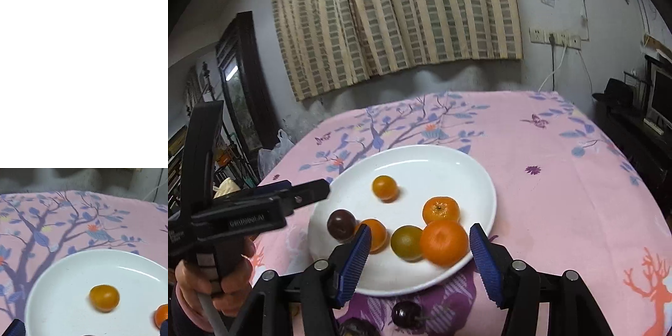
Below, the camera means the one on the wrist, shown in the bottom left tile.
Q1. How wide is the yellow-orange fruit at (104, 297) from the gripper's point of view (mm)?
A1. 41 mm

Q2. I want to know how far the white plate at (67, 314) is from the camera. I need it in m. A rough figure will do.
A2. 0.23 m

